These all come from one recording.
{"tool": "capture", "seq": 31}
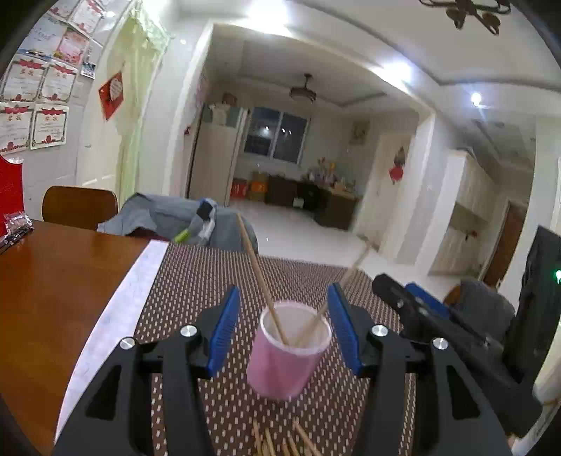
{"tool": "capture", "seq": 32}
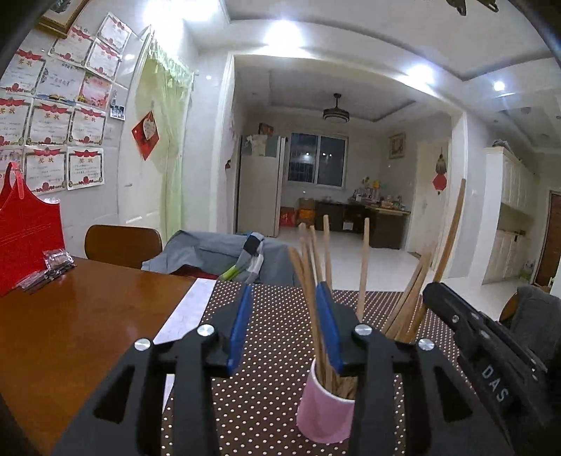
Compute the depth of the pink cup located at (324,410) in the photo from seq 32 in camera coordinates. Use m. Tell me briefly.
Looks like 0.14 m.
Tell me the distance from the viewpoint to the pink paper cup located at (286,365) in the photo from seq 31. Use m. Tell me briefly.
Approximately 0.19 m.
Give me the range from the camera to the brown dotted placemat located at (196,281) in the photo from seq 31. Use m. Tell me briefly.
Depth: 0.42 m.
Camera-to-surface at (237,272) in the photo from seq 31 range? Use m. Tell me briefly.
0.50 m or so.
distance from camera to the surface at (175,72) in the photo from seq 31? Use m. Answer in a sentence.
The surface at (175,72) in the photo from seq 31 sits about 1.56 m away.
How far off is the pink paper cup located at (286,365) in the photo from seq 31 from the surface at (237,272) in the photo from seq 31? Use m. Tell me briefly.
My estimate is 0.33 m.
